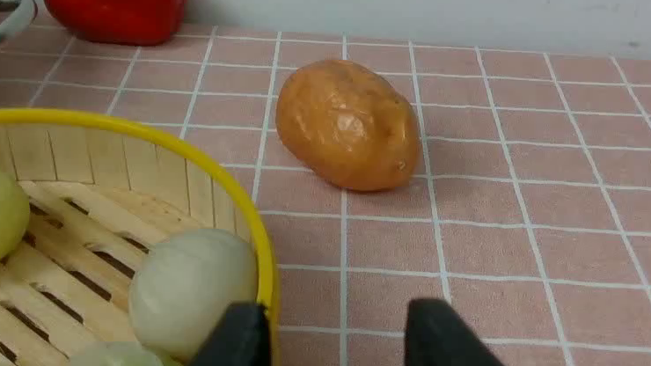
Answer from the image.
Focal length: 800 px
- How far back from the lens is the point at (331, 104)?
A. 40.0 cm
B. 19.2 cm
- A.
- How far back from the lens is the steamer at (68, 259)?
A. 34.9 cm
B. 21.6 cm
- A.
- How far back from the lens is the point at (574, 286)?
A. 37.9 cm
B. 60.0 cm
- A.
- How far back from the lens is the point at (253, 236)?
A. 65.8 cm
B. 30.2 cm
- B.
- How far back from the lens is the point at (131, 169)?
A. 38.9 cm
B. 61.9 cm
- A.
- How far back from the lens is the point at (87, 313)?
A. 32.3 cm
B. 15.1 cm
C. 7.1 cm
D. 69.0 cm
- A.
